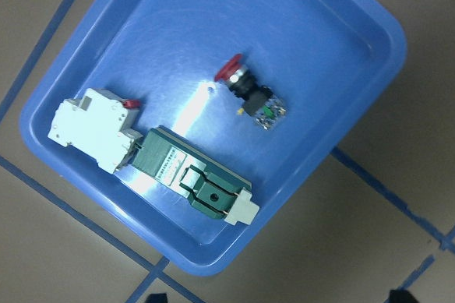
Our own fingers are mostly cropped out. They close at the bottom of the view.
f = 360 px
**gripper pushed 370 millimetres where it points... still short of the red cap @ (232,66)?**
no

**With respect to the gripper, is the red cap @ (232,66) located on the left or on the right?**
left

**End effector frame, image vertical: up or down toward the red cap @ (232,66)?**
up

